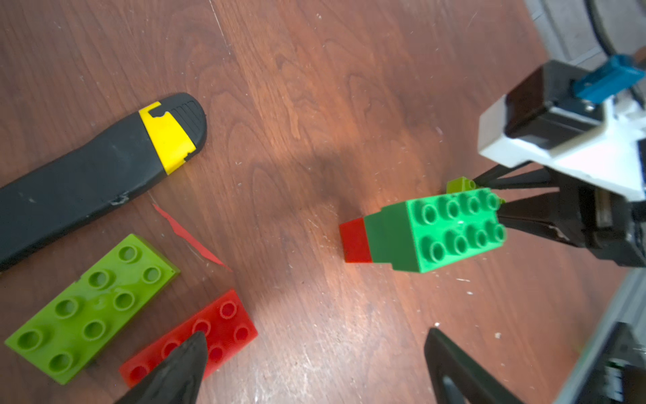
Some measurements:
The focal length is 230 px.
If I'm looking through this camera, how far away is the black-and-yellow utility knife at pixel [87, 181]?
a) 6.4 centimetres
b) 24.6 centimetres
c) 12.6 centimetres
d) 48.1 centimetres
c
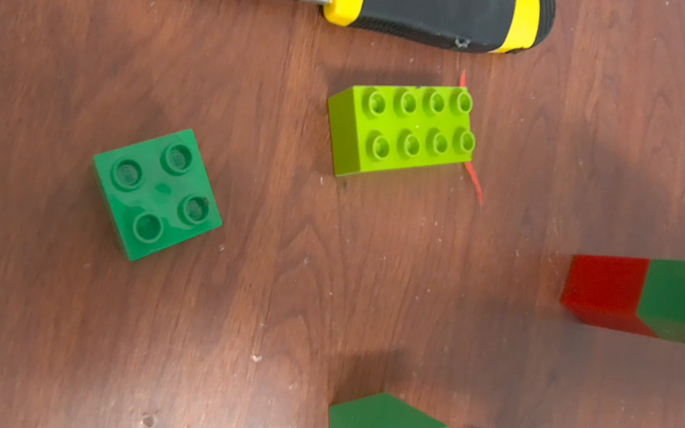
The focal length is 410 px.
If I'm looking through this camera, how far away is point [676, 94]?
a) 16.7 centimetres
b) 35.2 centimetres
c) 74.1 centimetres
b
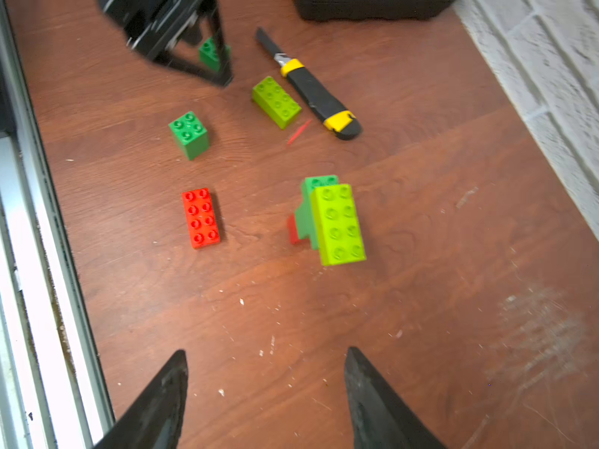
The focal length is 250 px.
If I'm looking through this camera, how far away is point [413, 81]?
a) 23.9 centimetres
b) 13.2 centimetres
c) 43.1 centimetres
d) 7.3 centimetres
c
